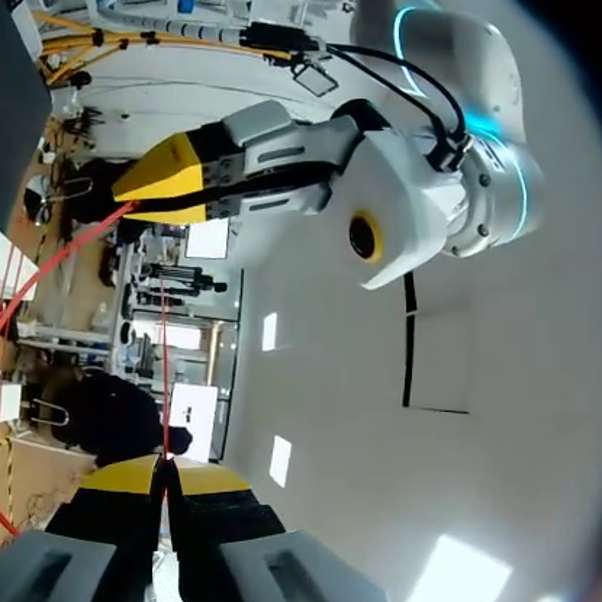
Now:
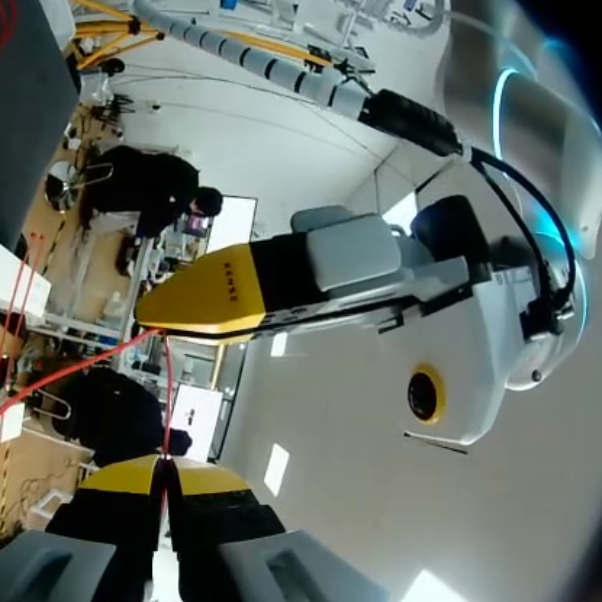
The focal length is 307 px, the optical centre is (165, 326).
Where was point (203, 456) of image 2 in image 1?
[204, 456]
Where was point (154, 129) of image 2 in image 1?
[124, 138]
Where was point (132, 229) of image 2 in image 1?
[112, 238]
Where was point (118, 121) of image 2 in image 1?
[89, 133]
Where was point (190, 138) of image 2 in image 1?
hidden
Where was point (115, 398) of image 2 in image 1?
[111, 399]
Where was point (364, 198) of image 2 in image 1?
hidden
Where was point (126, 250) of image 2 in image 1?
[109, 260]
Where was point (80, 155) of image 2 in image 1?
[55, 169]
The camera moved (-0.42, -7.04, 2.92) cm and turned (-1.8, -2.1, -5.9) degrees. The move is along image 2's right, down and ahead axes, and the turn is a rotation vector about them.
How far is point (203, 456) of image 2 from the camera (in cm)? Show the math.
In image 1: (204, 456)
Lens distortion: too large to triangulate
Depth by eye ≈ 214.0 cm
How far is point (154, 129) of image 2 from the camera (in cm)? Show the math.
In image 1: (124, 138)
Lens distortion: too large to triangulate
Depth by eye ≈ 268.2 cm
